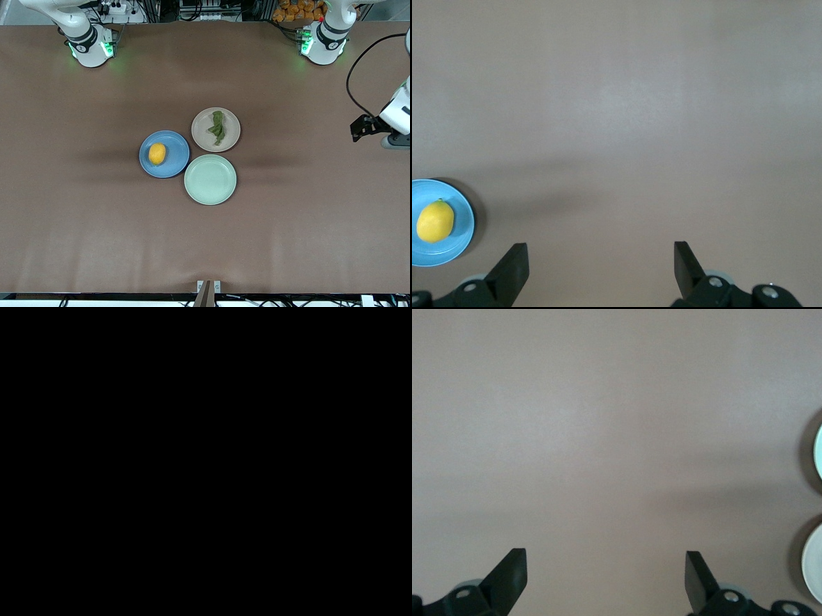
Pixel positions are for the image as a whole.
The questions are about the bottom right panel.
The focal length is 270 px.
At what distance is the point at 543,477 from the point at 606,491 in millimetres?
124

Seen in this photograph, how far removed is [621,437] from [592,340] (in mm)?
184

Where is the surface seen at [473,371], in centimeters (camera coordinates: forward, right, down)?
(51.3, -27.1, -17.2)

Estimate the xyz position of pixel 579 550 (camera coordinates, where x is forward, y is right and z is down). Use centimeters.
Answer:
(53.3, -7.3, 17.3)

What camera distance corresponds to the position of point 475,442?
0.526 meters

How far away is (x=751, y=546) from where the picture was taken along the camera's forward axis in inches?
20.09

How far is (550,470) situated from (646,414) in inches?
8.31

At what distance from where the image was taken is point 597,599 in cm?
54.0

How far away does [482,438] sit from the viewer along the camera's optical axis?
0.524 m

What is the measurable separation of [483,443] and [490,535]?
0.183 meters

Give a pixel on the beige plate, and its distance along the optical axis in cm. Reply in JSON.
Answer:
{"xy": [818, 567], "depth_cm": 49.9}

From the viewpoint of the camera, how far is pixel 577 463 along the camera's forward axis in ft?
1.696

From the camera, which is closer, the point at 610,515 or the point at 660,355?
the point at 660,355

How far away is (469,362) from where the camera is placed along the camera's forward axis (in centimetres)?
51.1

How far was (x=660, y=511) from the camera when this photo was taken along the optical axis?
515 mm

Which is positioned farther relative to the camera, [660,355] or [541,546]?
[541,546]

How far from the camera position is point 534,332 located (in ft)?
1.636
